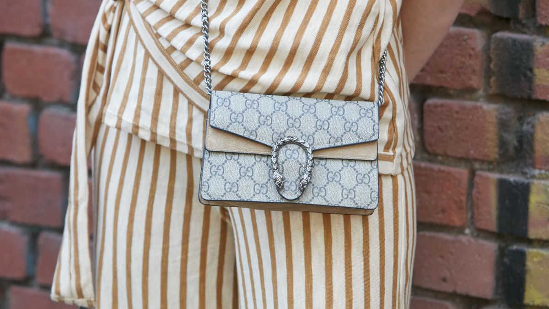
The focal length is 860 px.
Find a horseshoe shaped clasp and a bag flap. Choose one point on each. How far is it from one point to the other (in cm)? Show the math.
Horseshoe shaped clasp: at (275, 164), depth ≈ 81.3 cm
Bag flap: at (293, 119), depth ≈ 81.9 cm
Gap across the image ≈ 4.6 cm
Depth gap = 81.9 - 81.3 = 0.6 cm
Total distance = sqrt(gap across the image^2 + depth gap^2) = sqrt(4.6^2 + 0.6^2) = 4.6 cm
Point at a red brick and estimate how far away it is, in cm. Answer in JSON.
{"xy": [468, 130], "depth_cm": 115.8}
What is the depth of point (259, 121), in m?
0.82
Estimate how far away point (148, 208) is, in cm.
92.0
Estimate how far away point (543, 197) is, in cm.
111.8
